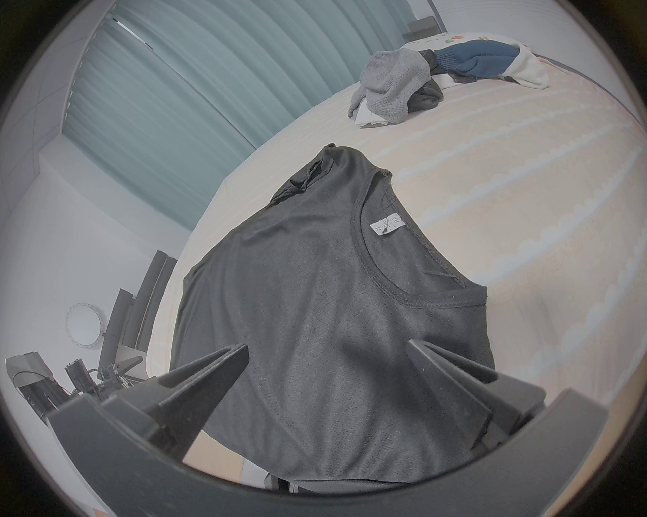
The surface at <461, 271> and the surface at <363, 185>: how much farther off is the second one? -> ~10.1 centimeters
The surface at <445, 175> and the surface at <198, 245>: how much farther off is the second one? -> ~47.6 centimeters
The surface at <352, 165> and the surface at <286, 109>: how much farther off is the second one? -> ~84.7 centimeters
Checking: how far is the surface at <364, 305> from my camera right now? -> ~14.9 centimeters
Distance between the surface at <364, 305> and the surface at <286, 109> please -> ~156.3 centimeters
